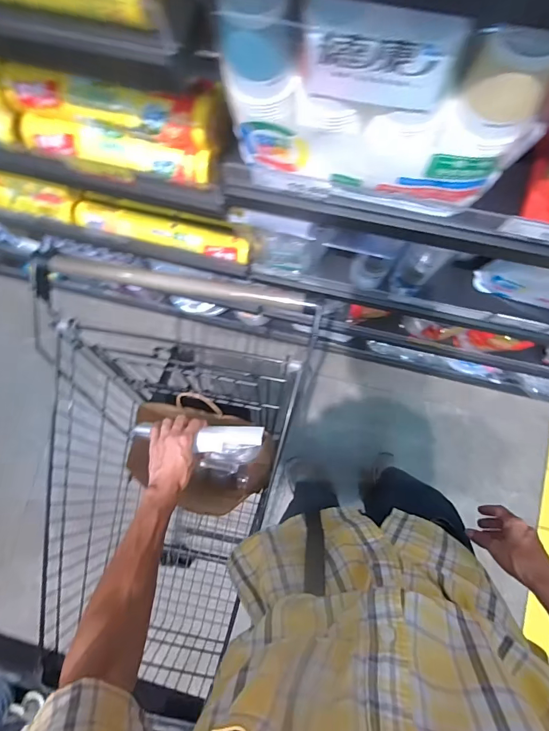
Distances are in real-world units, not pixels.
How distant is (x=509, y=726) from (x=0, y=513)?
1.788m

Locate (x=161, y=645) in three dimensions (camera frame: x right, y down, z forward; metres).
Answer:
(-0.247, 0.612, 0.850)

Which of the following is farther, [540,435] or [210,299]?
[540,435]

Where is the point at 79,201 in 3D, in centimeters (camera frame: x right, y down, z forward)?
(-38.4, -32.4, 76.7)

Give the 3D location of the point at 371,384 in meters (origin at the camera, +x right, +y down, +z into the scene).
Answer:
(0.360, 0.072, 1.445)

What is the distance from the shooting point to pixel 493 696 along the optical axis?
26.7cm

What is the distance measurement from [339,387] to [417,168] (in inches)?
43.17

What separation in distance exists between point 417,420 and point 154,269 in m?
1.028

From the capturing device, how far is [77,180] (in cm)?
58.8

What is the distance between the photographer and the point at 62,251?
1.017 meters

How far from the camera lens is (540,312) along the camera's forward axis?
74.4 cm

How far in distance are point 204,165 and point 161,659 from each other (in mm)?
934

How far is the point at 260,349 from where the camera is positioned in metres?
1.504

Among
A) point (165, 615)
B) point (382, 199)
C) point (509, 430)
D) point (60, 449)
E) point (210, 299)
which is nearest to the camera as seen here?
point (382, 199)

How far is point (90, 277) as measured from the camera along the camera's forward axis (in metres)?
1.340

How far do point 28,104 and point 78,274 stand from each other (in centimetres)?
93.0

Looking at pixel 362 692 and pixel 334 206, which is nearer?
pixel 362 692

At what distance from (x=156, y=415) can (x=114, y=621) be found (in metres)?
0.389

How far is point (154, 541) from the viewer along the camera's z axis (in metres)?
0.508

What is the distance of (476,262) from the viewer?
733 mm

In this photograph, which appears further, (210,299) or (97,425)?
(210,299)

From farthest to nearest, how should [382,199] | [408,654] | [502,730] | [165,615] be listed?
[165,615]
[382,199]
[408,654]
[502,730]

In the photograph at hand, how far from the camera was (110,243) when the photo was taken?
840 mm
